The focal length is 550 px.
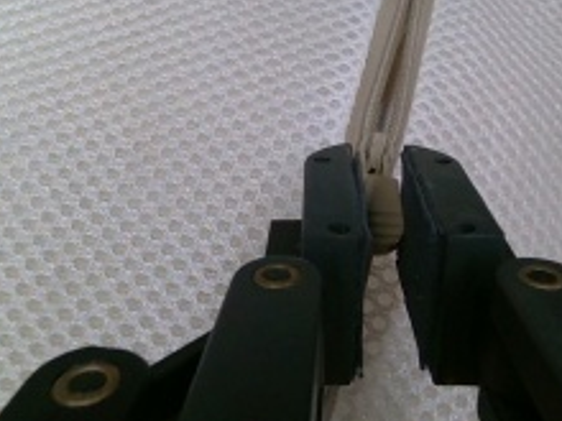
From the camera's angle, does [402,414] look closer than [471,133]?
Yes

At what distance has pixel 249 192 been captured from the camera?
0.439 feet

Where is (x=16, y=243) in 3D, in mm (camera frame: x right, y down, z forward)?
(-58, 7, 128)

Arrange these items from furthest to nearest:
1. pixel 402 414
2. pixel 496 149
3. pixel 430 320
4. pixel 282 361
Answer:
pixel 496 149 → pixel 402 414 → pixel 430 320 → pixel 282 361

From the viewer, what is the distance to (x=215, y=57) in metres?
0.145

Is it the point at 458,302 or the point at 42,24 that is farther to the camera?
the point at 42,24

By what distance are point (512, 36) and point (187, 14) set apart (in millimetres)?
92

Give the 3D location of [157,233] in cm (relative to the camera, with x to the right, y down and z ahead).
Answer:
(-2.8, 0.5, 13.0)

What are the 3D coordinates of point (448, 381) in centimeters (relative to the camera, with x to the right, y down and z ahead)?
(2.6, 2.6, 8.3)

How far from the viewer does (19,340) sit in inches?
4.78

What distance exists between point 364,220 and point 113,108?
3.24 inches

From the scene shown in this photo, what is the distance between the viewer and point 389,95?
144mm

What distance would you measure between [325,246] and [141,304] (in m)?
0.061

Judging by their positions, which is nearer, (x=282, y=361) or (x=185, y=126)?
(x=282, y=361)

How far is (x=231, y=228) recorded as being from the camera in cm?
13.1

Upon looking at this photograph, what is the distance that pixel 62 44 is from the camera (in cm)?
14.4

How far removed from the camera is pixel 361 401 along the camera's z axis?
116mm

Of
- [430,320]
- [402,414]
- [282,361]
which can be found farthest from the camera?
[402,414]

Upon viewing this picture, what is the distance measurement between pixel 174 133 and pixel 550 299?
0.322 feet

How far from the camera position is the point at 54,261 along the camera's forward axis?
12.7 cm

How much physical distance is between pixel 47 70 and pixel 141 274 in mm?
58

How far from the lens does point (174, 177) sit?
13.4 cm

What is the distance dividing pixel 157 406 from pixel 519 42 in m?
0.139
